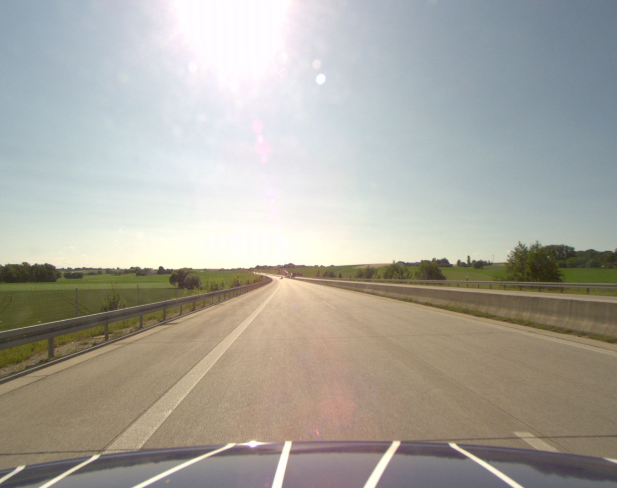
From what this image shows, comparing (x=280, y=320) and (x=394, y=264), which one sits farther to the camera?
(x=394, y=264)

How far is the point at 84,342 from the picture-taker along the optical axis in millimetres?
8192

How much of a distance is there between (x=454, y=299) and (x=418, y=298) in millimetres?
3616

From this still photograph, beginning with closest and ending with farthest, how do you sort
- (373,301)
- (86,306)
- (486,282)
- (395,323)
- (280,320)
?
(395,323)
(280,320)
(373,301)
(486,282)
(86,306)

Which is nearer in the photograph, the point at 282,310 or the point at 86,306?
the point at 282,310

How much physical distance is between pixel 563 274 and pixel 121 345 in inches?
1595

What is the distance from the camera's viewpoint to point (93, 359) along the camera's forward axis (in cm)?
652

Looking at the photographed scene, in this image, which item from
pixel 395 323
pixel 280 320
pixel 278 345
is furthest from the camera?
pixel 280 320

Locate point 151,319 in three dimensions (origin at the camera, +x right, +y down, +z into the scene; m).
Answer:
(-6.39, 3.05, 12.35)

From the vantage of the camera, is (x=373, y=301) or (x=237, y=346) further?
(x=373, y=301)

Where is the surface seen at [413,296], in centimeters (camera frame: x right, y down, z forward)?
(584, 303, 1814)

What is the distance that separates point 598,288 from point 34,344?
28165 millimetres

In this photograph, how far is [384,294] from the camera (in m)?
23.1

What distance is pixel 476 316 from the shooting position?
11289mm

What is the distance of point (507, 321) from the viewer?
10023 millimetres

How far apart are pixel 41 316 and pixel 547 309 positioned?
7234 cm

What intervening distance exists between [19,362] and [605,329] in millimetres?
12370

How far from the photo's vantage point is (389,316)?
483 inches

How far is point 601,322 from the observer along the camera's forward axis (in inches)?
293

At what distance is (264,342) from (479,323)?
6943 mm

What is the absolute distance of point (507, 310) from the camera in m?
10.4

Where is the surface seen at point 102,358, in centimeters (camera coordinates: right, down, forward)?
(-468, 256, 670)

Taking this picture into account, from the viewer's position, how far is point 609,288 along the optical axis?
67.5ft
